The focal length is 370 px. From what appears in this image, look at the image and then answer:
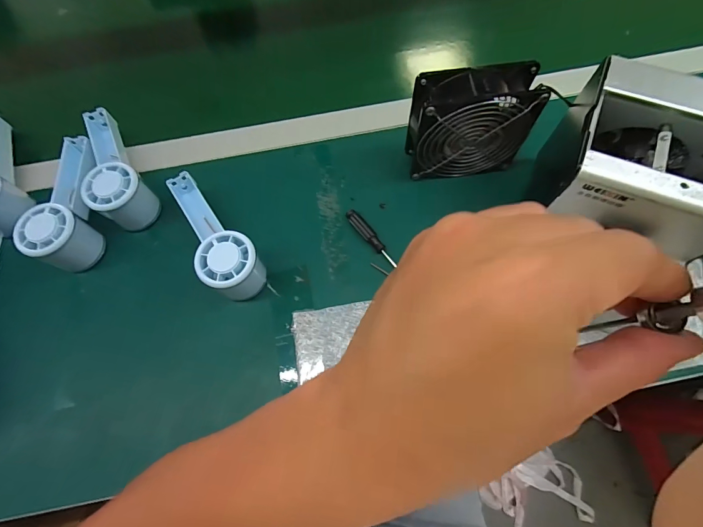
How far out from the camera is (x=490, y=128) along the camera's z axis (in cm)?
36.9

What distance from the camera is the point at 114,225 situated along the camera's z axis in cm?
42.3

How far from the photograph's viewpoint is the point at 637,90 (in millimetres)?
302

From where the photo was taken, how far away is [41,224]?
369mm

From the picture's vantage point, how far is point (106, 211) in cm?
38.4

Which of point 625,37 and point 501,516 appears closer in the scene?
point 501,516

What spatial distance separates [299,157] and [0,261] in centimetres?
35.7

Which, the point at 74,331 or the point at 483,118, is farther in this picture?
the point at 74,331

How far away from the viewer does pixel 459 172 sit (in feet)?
1.386

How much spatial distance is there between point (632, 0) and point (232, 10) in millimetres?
1339

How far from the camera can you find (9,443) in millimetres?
358

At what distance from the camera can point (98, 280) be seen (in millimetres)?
422

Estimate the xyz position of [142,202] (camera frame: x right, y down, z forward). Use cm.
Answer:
(-22.7, -6.6, 40.2)

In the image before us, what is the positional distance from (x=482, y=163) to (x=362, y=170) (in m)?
0.138

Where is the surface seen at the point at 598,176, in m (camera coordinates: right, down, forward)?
(0.180, -0.064, 0.270)

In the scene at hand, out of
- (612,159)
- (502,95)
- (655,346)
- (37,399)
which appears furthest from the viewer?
(37,399)

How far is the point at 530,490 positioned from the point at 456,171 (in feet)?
3.088

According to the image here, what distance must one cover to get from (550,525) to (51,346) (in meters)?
1.108

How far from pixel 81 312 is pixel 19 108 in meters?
0.968

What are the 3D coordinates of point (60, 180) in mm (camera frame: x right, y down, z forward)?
(-315, -90, 401)

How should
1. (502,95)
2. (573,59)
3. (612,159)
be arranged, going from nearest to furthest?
(612,159)
(502,95)
(573,59)

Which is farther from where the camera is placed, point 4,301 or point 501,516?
point 501,516

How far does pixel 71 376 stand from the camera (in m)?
0.393
